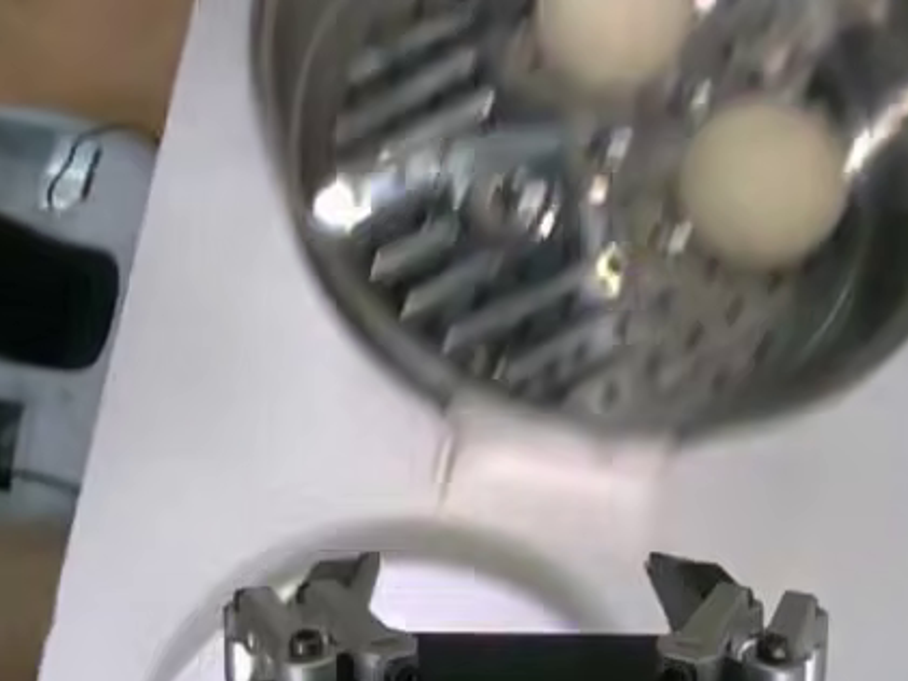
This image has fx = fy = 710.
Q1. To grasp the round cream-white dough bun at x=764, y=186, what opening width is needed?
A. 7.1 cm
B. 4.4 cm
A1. A

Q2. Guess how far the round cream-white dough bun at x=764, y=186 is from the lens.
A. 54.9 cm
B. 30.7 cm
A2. B

